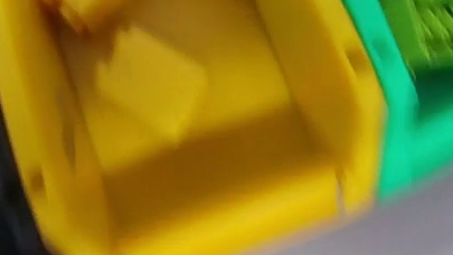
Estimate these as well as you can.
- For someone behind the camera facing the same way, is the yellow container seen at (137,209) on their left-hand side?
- yes
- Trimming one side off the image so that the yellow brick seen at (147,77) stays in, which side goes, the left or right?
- right
